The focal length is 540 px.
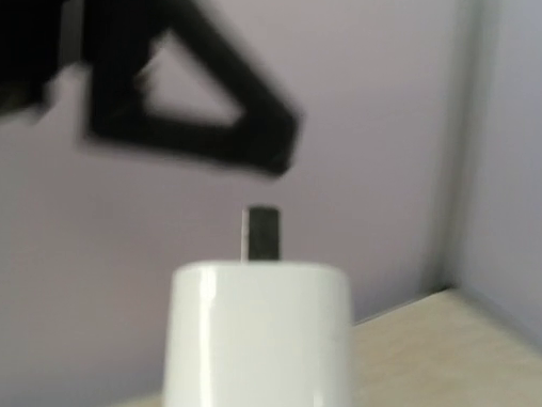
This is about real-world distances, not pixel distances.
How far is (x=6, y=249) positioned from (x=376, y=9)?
1.572ft

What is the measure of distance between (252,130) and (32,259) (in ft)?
1.49

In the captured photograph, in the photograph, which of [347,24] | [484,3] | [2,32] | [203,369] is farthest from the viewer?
[484,3]

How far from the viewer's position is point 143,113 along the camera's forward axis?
0.15m

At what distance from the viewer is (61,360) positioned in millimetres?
574

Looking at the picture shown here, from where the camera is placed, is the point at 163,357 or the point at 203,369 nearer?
the point at 203,369

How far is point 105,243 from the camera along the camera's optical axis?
545 millimetres

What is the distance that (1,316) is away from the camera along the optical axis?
518 mm

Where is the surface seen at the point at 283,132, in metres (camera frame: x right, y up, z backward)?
(0.003, 0.016, -0.123)

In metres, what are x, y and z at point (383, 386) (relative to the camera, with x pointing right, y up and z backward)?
(0.133, -0.215, -0.622)

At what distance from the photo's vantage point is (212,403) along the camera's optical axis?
0.07 meters

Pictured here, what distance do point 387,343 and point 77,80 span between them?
49.4 cm

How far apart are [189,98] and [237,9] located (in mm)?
101

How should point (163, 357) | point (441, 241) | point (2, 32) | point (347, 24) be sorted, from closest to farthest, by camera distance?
point (2, 32) → point (347, 24) → point (163, 357) → point (441, 241)

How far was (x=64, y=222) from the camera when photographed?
1.685ft

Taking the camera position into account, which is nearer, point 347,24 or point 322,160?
point 347,24

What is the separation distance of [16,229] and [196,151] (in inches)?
16.42

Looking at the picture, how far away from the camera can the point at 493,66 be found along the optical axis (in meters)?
0.74

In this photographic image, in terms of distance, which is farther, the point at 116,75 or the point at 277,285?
the point at 116,75

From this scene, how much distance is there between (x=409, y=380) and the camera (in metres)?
0.63

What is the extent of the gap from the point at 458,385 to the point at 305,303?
2.069ft

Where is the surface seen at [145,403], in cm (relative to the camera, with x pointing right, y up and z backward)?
(-13.7, -22.2, -57.5)

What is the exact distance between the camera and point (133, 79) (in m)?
0.15
